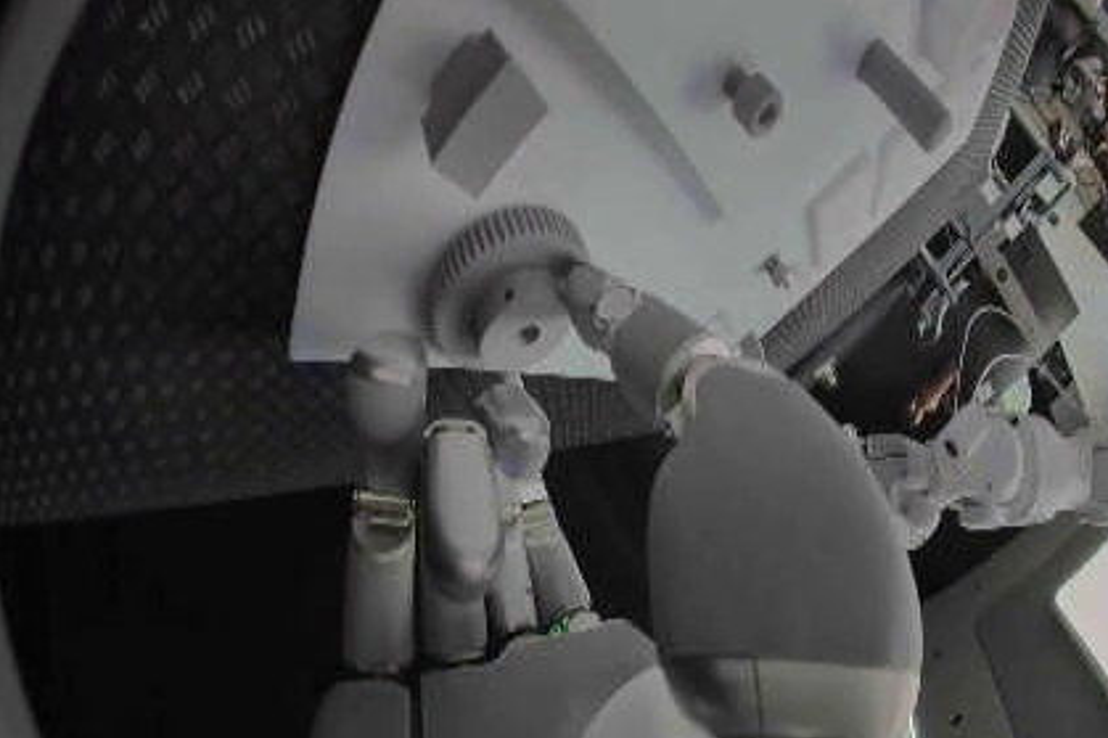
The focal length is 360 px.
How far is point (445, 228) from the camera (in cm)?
9.5
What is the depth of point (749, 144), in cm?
10.6
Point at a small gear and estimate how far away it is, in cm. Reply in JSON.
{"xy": [493, 247], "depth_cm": 9.8}
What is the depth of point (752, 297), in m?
0.257
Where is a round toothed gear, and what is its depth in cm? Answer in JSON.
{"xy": [493, 300], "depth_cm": 10.9}
